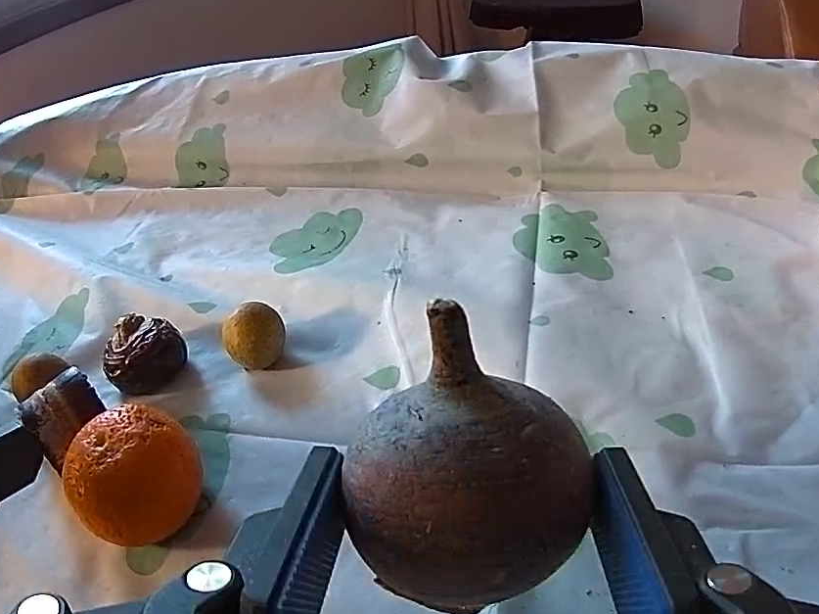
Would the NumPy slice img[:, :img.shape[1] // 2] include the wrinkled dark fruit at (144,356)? yes
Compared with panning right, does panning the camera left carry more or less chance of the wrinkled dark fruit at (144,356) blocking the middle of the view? more
